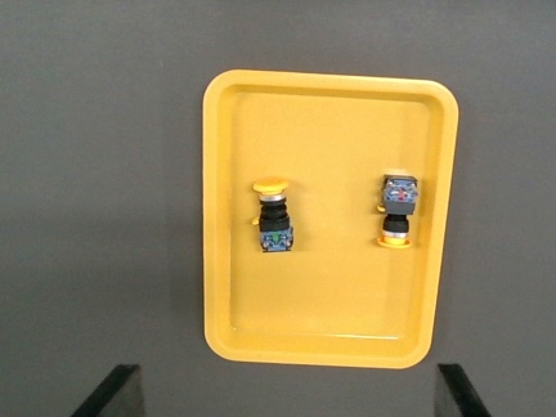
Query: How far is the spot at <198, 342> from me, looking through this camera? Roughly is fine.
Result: roughly 63cm
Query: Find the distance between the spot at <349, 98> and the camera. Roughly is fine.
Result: roughly 53cm
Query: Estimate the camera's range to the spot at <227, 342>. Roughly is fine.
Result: roughly 60cm
